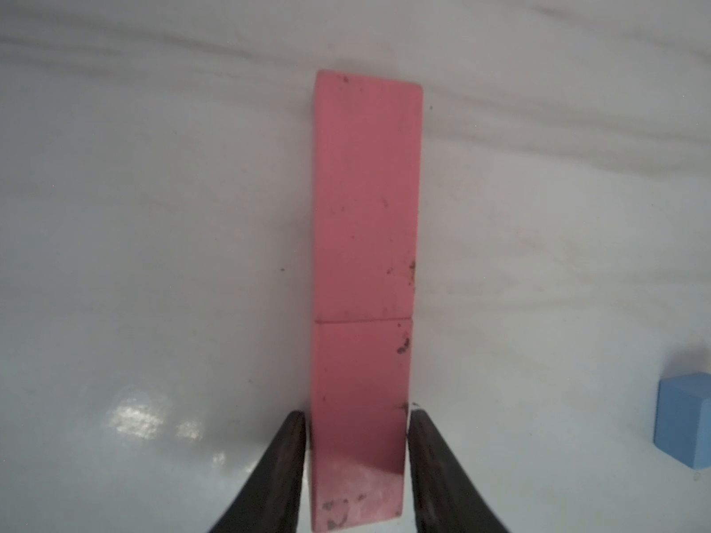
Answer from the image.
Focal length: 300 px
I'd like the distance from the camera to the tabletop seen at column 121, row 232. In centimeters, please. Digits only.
8.0
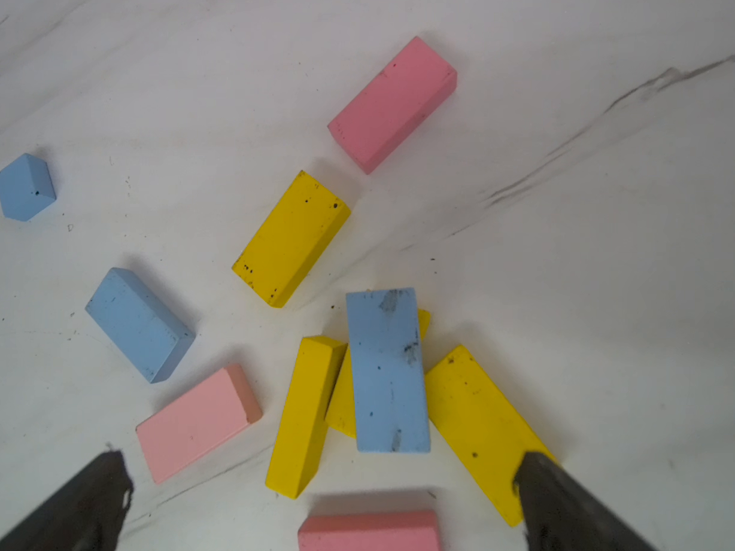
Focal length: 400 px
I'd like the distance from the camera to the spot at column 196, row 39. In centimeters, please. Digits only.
23.6
